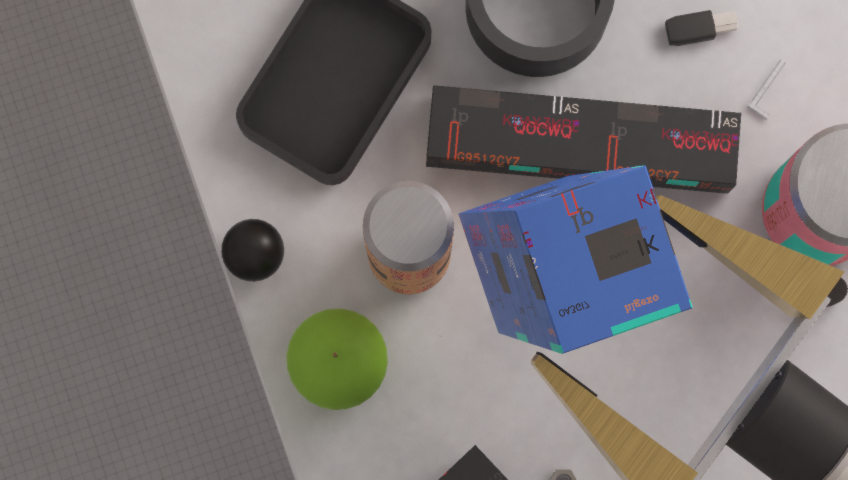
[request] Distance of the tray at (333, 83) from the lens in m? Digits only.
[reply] 1.35
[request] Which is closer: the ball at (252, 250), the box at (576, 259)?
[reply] box
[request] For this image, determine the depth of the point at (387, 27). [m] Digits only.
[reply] 1.36
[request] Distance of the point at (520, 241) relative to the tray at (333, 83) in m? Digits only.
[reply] 0.37
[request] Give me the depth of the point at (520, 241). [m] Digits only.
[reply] 1.01
